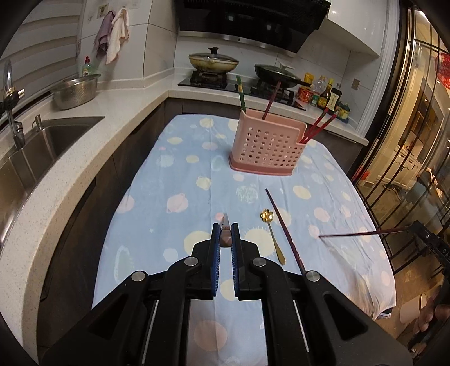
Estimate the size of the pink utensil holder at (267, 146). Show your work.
True size ≈ 16.0 cm
Edges: (261, 174), (276, 114)
Size in pixels = √((276 − 261)² + (174 − 114)²) = 62 px
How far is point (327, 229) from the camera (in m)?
0.34
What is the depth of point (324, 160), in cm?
59.6
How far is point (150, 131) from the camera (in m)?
0.66
